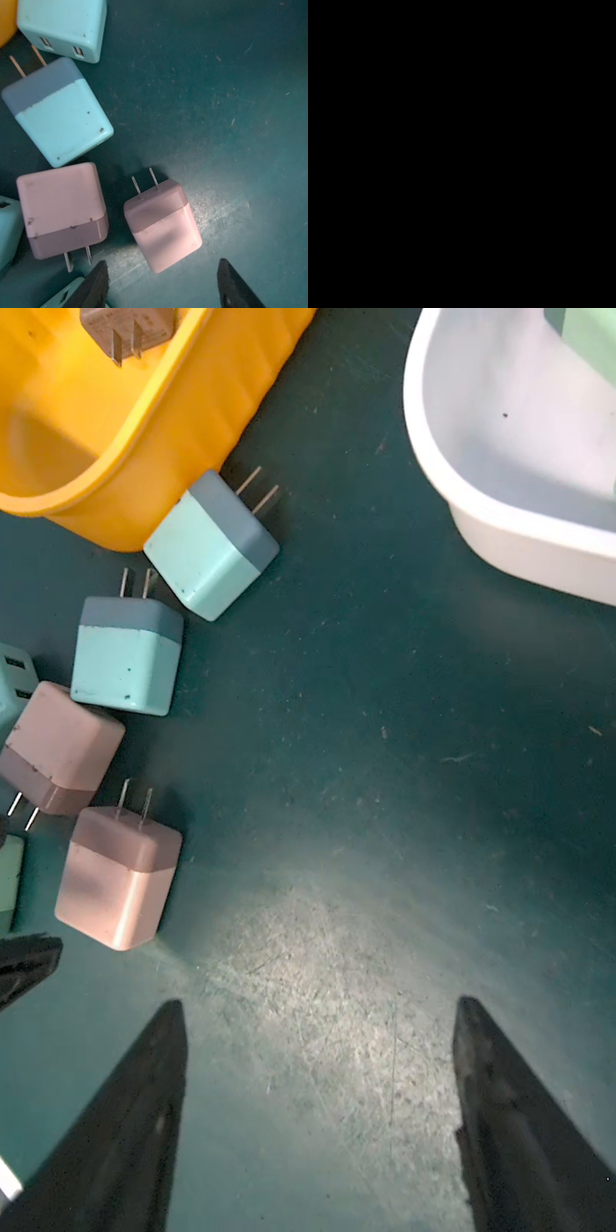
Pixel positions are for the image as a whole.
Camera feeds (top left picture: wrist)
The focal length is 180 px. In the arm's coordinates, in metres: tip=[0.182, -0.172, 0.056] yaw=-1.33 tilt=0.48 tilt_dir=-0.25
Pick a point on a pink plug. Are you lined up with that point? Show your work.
Pink plug: pixel (161, 224)
Spot straight below the gripper: (156, 241)
Offset right in the picture ≈ 0.003 m
Offset up in the picture ≈ 0.009 m
Picture right, in the arm's axes = (cos(yaw), sin(yaw)) = (cos(-1.33), sin(-1.33)) = (0.238, -0.971)
Picture up, in the arm's axes = (-sin(yaw), cos(yaw)) = (0.971, 0.238)
Move = offset right × picture right + offset up × picture up = 0.003 × (0.238, -0.971) + 0.009 × (0.971, 0.238) = (0.009, -0.001) m
New position = tip + move = (0.182, -0.172) + (0.009, -0.001) = (0.191, -0.173) m
Distance to move = √(0.009² + (-0.001)²) = 0.009 m
Lined up (within 0.02 m)? 0.009 < 0.02, so yes
